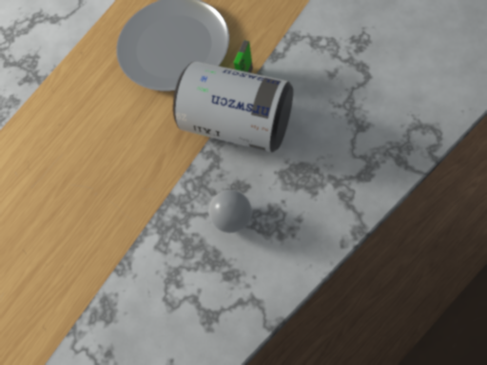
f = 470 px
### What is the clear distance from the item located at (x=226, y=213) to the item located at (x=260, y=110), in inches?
2 in

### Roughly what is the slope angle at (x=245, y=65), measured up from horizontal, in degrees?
90 deg

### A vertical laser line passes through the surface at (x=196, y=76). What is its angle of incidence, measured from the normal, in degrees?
6 deg

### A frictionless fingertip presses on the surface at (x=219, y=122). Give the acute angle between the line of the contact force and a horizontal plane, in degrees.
32 deg

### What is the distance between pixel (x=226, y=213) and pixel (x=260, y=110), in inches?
4 in

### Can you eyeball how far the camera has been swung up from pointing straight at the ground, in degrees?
23 deg

